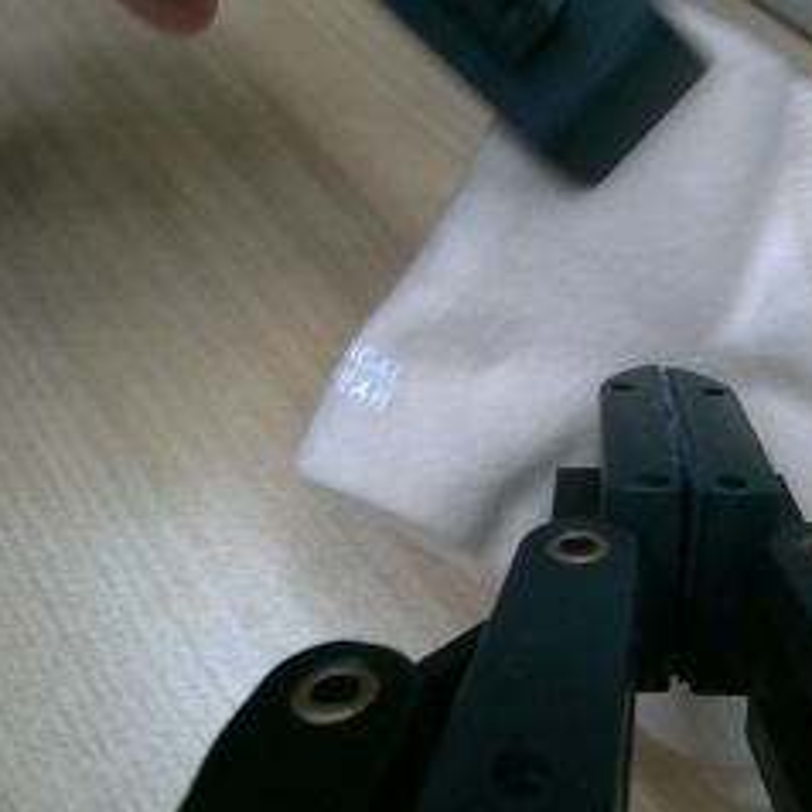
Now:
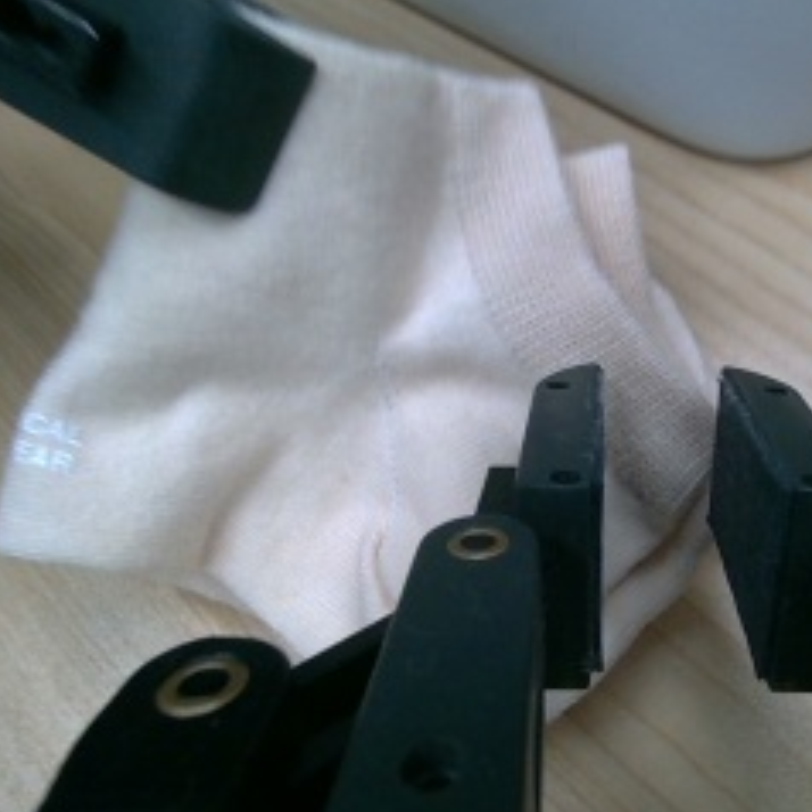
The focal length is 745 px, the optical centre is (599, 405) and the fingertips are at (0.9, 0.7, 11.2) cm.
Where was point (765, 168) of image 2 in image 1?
out of view
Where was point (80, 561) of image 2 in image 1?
[370, 495]
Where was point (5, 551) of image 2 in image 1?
[306, 471]
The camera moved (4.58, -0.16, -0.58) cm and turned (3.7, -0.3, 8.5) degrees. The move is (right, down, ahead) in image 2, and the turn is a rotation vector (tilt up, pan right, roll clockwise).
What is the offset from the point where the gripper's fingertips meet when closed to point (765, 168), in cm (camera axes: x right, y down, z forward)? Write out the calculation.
Same point in image 1: out of view, so can't triangulate
Depth by eye: about 16.3 cm
Right of the camera = (x - centre x) * depth / focal length = (765 - 599) * 16.3 / 745 = 3.6 cm
Down from the camera = (y - centre y) * depth / focal length = (168 - 405) * 16.3 / 745 = -5.2 cm
Offset = (right, down, depth) - fingertips = (3.6, -5.2, 16.3) - (0.9, 0.7, 11.2) = (2.7, -5.9, 5.1) cm
Between the fingers? no
